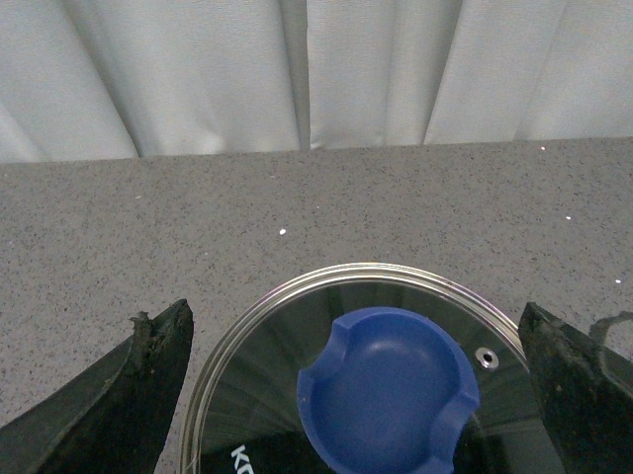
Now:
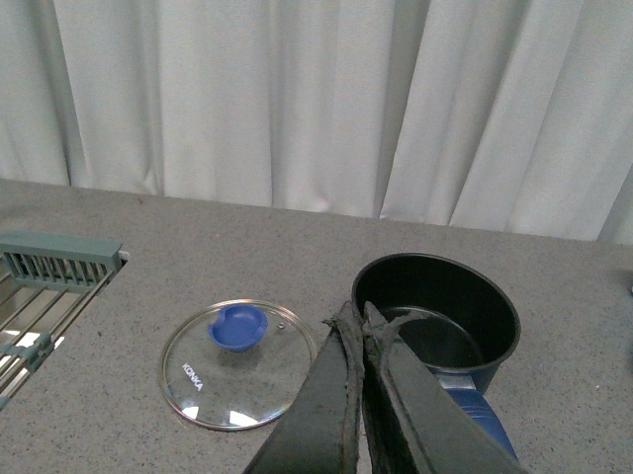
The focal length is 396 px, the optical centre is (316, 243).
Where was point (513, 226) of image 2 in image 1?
[530, 129]
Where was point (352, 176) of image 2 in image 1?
[245, 87]
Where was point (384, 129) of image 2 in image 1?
out of view
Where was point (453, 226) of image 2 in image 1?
[430, 144]
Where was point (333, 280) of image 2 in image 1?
[221, 299]
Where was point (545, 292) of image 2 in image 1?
[595, 257]
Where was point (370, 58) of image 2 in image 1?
out of view
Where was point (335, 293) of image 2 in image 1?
[222, 330]
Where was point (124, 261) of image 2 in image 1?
out of view
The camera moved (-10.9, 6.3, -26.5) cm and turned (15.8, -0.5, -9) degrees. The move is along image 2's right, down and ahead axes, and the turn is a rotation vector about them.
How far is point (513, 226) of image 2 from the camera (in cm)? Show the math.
In image 1: (530, 129)
Lens distortion: small
Without the rotation = (530, 129) rotated by (-15.8, 0.5, 9) degrees = (535, 274)
Shift in y = 274 - 226 = 48 px
Pixels from centre = 274 - 243 = 31 px
Depth = (focal length * move down - pixels from centre * move ahead) / shift = (396 * 6.3 - 31 * (-26.5)) / 48 = (2494.8 - (-821.5)) / 48 = 3316.3 / 48 = 69.1 cm
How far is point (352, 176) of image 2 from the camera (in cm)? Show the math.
In image 1: (245, 87)
Lens distortion: small
Without the rotation = (245, 87) rotated by (-15.8, 0.5, 9) degrees = (269, 195)
Shift in x = 269 - 352 = -83 px
Pixels from centre = 269 - 316 = -47 px
Depth = (focal length * move right - pixels from centre * move ahead) / shift = (396 * (-10.9) - (-47) * (-26.5)) / (-83) = (-4316.4 - 1245.5) / (-83) = -5561.9 / (-83) = 67.0 cm
